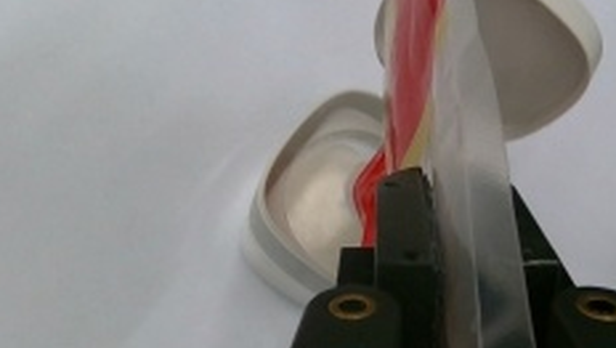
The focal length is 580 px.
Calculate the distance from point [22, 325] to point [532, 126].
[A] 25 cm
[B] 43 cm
[A]
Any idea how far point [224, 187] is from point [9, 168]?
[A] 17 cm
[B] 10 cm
[B]
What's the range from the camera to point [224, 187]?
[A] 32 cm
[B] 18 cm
[A]
